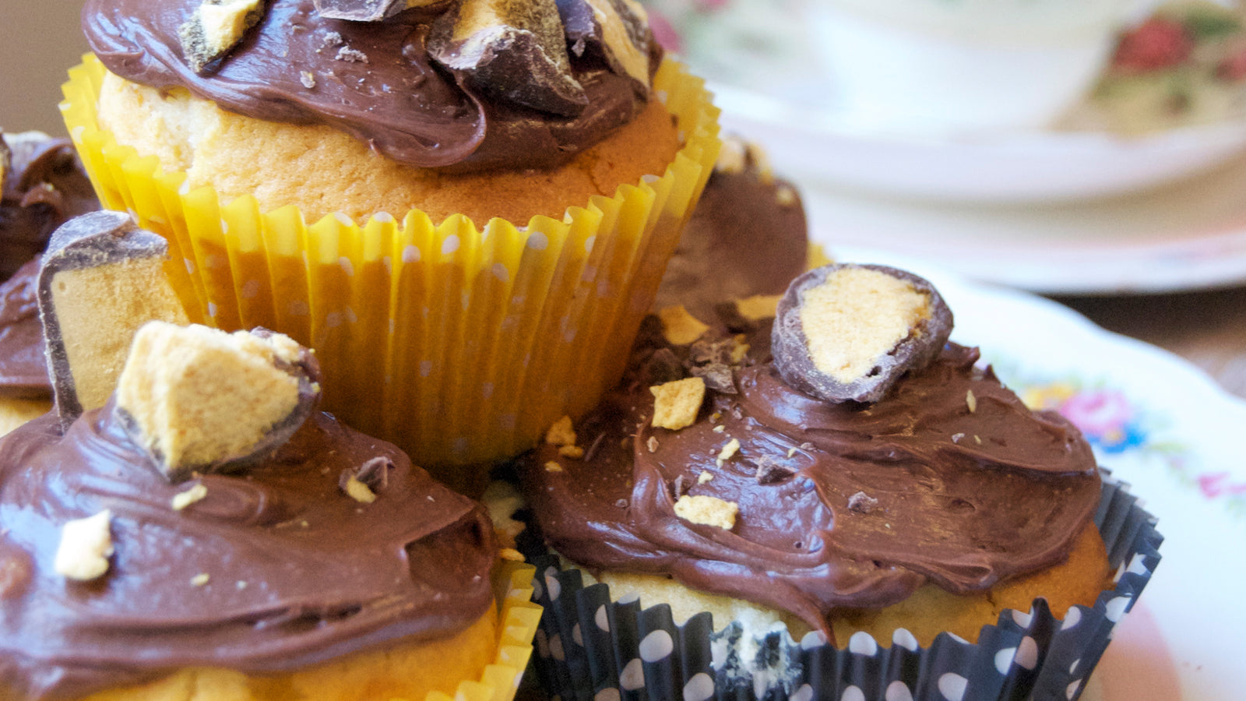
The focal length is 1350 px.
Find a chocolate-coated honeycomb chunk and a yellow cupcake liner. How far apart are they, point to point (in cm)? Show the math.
Chocolate-coated honeycomb chunk: at (100, 303), depth ~ 13.6 cm
Yellow cupcake liner: at (425, 284), depth ~ 14.8 cm
Offset in the image plane ~ 3.1 cm
Depth offset = 14.8 - 13.6 = 1.2 cm
Distance = sqrt(offset in the image plane**2 + depth offset**2) = sqrt(3.1**2 + 1.2**2) = 3.3 cm
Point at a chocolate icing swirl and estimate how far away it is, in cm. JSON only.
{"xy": [828, 489], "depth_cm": 14.3}
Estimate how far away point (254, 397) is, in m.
0.127
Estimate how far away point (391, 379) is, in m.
0.158
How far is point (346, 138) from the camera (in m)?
0.143
